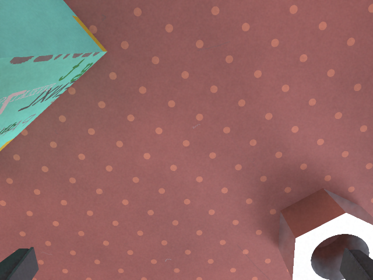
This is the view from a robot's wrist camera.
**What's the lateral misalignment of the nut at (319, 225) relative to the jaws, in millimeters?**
44 mm to the right or so.

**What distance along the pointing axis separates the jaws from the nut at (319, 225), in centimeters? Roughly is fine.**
I'd say 1 cm.

